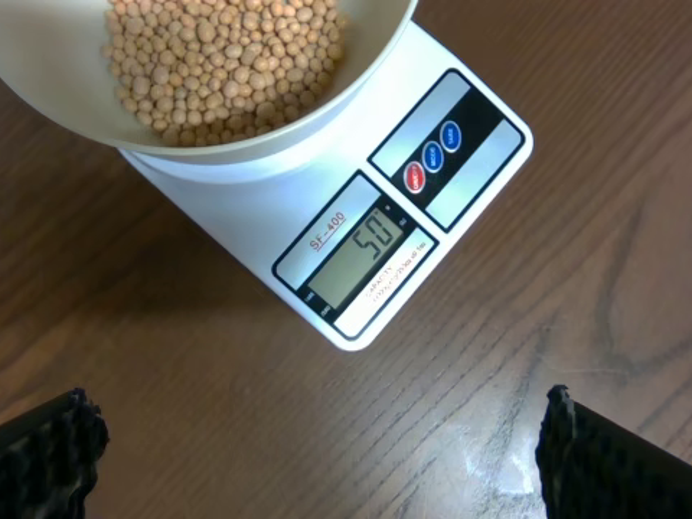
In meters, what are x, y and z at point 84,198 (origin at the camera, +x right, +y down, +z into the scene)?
(-0.144, -0.034, 0.250)

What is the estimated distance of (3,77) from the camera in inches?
5.78

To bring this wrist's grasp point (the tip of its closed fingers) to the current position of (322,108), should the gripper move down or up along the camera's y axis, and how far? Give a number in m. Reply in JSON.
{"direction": "up", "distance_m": 0.084}

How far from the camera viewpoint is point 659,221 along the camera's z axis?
0.870 ft

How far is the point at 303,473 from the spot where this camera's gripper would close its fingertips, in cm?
16.7

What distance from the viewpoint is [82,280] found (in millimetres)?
246

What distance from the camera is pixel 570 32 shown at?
275 millimetres

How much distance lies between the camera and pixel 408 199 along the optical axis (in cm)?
24.3

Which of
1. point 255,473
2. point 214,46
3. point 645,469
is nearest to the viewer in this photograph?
point 645,469

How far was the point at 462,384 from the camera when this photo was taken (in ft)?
0.822

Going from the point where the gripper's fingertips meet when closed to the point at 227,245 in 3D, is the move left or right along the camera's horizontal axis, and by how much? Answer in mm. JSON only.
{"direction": "left", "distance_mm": 54}

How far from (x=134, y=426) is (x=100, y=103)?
0.161 meters

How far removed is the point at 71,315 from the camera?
24.4 centimetres

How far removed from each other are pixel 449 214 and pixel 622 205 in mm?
102

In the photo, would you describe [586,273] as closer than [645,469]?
No

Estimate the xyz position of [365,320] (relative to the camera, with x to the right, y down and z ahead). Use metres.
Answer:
(0.010, 0.031, 0.237)

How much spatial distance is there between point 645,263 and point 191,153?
0.245m

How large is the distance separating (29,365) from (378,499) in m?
0.197

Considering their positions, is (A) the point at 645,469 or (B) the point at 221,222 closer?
(A) the point at 645,469

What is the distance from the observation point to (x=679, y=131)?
10.69 inches

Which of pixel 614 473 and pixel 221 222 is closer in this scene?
pixel 614 473

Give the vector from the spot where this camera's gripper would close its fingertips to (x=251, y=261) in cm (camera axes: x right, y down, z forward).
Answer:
(-4.2, -3.3, 13.6)

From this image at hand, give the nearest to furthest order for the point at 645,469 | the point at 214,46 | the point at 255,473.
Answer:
the point at 645,469 → the point at 214,46 → the point at 255,473

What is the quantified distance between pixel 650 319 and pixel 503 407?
0.310ft

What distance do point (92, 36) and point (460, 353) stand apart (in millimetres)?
240

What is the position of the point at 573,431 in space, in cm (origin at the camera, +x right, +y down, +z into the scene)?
(4.3, 3.3, 9.0)

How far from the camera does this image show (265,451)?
9.51 inches
